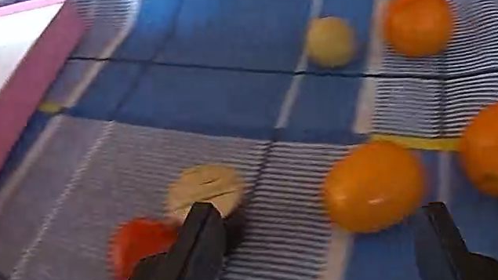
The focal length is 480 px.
More than 1 cm wide: is that true of the yellow fruit at pixel [329, 41]? -> yes
Which of the yellow fruit at pixel [329, 41] and the red fruit at pixel [143, 242] is at the front, depth-wise? Use a full sentence. -> The yellow fruit at pixel [329, 41] and the red fruit at pixel [143, 242] differ in depth, and the closer of them is the red fruit.
